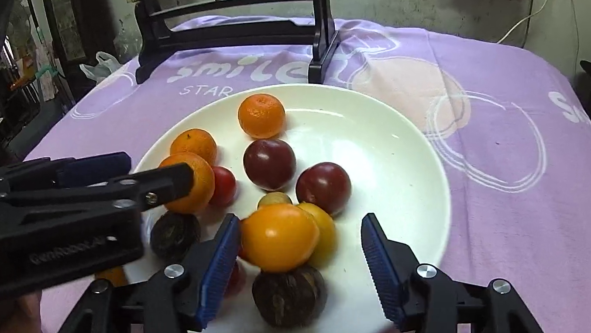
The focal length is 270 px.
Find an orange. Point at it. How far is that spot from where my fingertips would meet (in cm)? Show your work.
Where the fingertips would meet: pixel (303, 225), depth ~ 12.9 cm
Orange: pixel (260, 114), depth ~ 24.6 cm
Ahead = object depth - fingertip depth = 24.6 - 12.9 = 11.7 cm
Right of the fingertips ~ -3.9 cm
Down from the fingertips ~ -7.0 cm
Straight-line distance = sqrt(ahead**2 + right**2 + down**2) = sqrt(11.7**2 + (-3.9)**2 + (-7.0)**2) = 14.2 cm
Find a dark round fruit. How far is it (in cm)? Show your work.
Location: (269, 159)
Edge pixels: (243, 165), (295, 165)
Span in pixels = 295 - 243 = 52 px
Actual span ~ 4.0 cm
Distance = focal length * actual span / span in pixels = 270 * 4.0 / 52 = 20.8 cm
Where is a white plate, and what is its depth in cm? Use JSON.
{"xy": [393, 167], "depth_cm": 21.9}
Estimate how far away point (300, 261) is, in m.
0.130
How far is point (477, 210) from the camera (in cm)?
18.0
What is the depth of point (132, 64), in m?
0.474
